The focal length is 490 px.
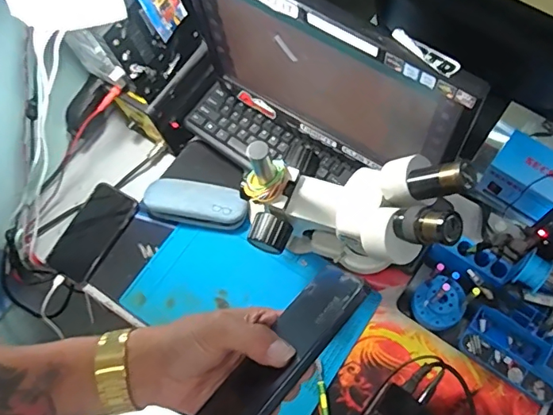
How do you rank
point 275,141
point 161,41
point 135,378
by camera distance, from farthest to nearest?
point 275,141
point 161,41
point 135,378

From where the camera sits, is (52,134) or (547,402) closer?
(547,402)

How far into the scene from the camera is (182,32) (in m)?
0.728

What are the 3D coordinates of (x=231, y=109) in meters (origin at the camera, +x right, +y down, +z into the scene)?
(-0.070, -0.156, 0.813)

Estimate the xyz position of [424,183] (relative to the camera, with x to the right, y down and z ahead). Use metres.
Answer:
(0.156, -0.025, 0.503)

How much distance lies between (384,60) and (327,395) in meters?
0.468

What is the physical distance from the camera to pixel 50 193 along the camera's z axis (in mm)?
850

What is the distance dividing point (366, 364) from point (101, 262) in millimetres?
443

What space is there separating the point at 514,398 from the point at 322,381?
0.905 feet

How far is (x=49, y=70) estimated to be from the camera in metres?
0.632

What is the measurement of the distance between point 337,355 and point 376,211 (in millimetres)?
268

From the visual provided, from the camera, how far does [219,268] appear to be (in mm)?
796

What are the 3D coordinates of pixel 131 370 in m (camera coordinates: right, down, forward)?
(-0.102, 0.117, 0.362)

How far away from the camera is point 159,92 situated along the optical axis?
744mm

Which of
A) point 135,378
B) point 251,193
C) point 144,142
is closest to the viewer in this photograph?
point 135,378

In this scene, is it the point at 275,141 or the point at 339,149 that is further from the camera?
the point at 275,141

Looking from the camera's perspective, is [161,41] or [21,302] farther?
[21,302]

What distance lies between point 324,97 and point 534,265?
42.4 cm

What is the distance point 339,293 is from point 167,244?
20.30 inches

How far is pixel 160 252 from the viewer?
803 mm

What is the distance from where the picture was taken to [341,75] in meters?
0.746

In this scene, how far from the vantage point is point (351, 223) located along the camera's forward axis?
55.6 cm

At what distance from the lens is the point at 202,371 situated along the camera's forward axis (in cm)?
35.3
